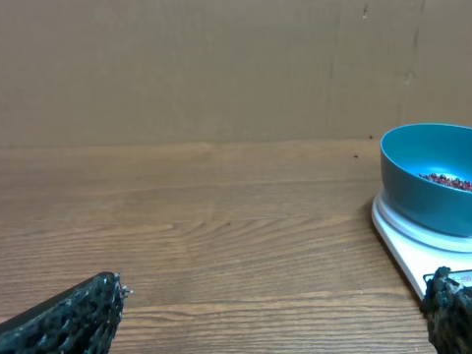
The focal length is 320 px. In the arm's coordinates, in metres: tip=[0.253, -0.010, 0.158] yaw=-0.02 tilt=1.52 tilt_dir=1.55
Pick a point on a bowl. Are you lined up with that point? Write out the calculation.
Bowl: at (457, 151)
Where the gripper would land, going straight down: below the image
Error right in the image ≈ 0.233 m
Error up in the image ≈ 0.305 m
Image right, in the arm's axes = (cos(yaw), sin(yaw)) = (cos(-0.02), sin(-0.02)) = (1.000, -0.020)
Image up, in the arm's axes = (-sin(yaw), cos(yaw)) = (0.020, 1.000)
Move = error right × image right + error up × image up = 0.233 × (1.000, -0.020) + 0.305 × (0.020, 1.000) = (0.239, 0.300) m
Target = tip + move = (0.253, -0.010) + (0.239, 0.300) = (0.492, 0.290) m
Length of the move = √(0.239² + 0.300²) = 0.384 m
Lined up (within 0.02 m)? 0.384 ≥ 0.02, so no
